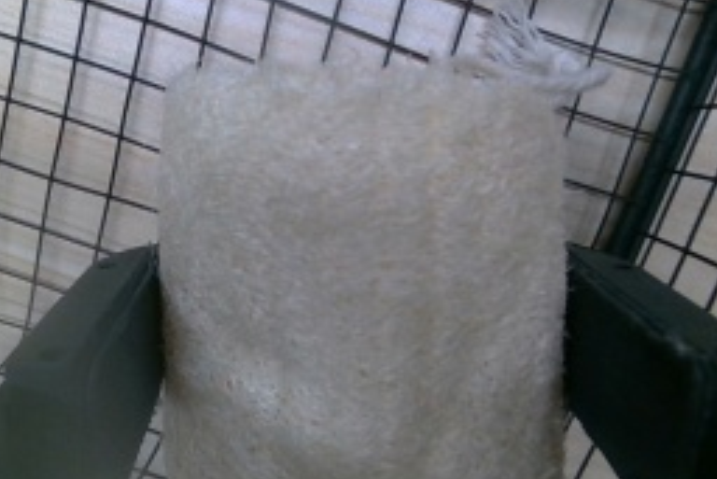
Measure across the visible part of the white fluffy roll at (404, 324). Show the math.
Physical span ~ 5.5 cm
Edge pixels: (166, 324), (561, 324)
Apparent span = 561 - 166 = 395 px
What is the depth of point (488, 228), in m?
0.07
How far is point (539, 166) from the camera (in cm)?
7.6
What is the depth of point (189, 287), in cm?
8.2
